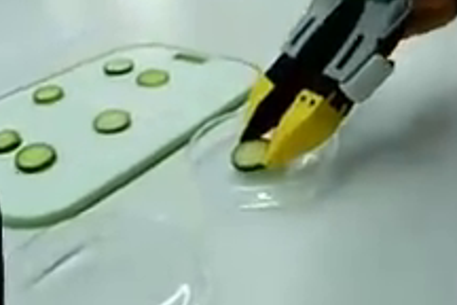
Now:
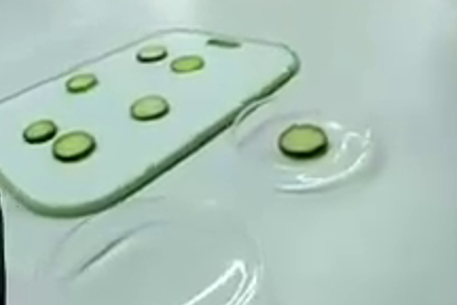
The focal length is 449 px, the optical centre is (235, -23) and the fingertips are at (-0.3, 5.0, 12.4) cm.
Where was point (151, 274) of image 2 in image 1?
[103, 288]
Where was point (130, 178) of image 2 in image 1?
[89, 191]
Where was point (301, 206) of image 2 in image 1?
[255, 223]
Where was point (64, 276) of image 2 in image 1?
[21, 285]
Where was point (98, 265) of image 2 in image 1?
[50, 278]
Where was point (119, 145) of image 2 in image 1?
[80, 157]
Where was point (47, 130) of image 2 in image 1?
[11, 140]
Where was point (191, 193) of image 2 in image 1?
[143, 208]
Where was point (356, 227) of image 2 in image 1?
[309, 246]
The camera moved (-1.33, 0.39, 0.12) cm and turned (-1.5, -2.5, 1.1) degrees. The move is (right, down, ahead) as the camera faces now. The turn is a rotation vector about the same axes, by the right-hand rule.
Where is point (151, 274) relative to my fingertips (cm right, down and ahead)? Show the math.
In image 1: (103, 288)
Lens distortion: too large to triangulate
Depth by eye ≈ 18.7 cm
Right of the camera ≈ -4.2 cm
Down from the camera ≈ 15.0 cm
Offset = (right, down, depth) − fingertips = (-4.2, 15.0, 18.7) − (-0.3, 5.0, 12.4) = (-3.9, 10.0, 6.3) cm
Between the fingers? no
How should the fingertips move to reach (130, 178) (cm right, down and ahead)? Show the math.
In image 1: (89, 191)
Lens distortion: too large to triangulate
Depth by eye ≈ 26.3 cm
Right of the camera ≈ -6.8 cm
Down from the camera ≈ 13.0 cm
Offset = (right, down, depth) − fingertips = (-6.8, 13.0, 26.3) − (-0.3, 5.0, 12.4) = (-6.5, 8.0, 13.9) cm
Between the fingers? no
